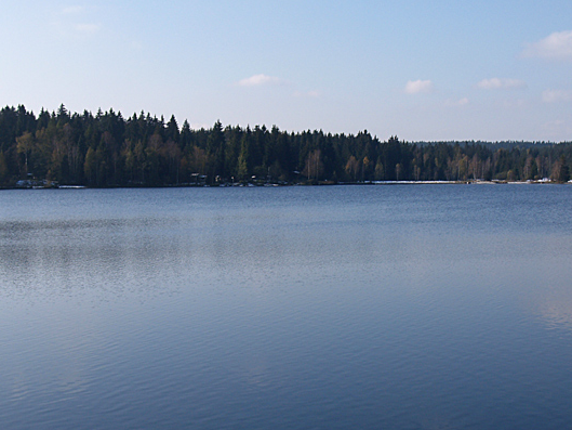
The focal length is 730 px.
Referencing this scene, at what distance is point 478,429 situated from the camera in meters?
15.2

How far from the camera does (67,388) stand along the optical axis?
19617 millimetres

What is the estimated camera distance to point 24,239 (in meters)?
61.3

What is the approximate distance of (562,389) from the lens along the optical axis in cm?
1769

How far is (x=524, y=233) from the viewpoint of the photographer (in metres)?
63.9

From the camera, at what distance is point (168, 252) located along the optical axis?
167 feet

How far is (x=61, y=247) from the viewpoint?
55179mm
